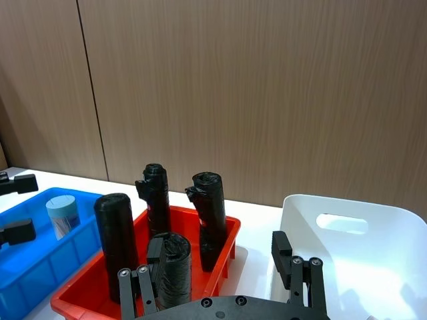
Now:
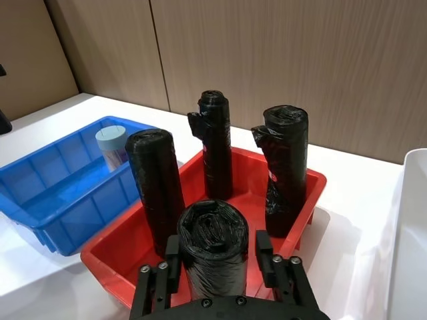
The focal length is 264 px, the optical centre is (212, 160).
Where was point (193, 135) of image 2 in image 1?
[140, 197]
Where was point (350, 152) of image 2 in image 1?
[259, 203]
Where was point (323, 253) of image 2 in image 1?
[244, 278]
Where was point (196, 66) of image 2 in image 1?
[134, 143]
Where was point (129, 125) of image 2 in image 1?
[76, 194]
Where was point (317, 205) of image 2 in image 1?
[238, 244]
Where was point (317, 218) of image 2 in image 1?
[239, 254]
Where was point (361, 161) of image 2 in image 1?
[267, 210]
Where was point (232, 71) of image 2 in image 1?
[164, 146]
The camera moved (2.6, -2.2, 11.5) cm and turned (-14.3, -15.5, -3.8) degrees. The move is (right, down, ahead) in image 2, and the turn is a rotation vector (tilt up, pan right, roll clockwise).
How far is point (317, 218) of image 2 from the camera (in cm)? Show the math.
Same point in image 1: (239, 254)
Lens distortion: small
Corrected for the turn = (239, 254) rotated by (14.3, 15.5, 3.8) degrees = (307, 192)
Disparity in y = 192 − 218 = -26 px
Pixels from centre = 192 − 160 = 32 px
Depth = (focal length × move down − pixels from centre × move ahead) / disparity = (264 × (-2.2) − 32 × 11.5) / (-26) = (-580.8 − 368) / (-26) = -948.8 / (-26) = 36.5 cm
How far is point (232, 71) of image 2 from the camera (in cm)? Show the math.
Same point in image 1: (164, 146)
Lens distortion: small
Corrected for the turn = (164, 146) rotated by (14.3, 15.5, 3.8) degrees = (239, 77)
Disparity in x = 239 − 232 = 7 px, too small to triangulate
Depth ≈ 52.7 cm
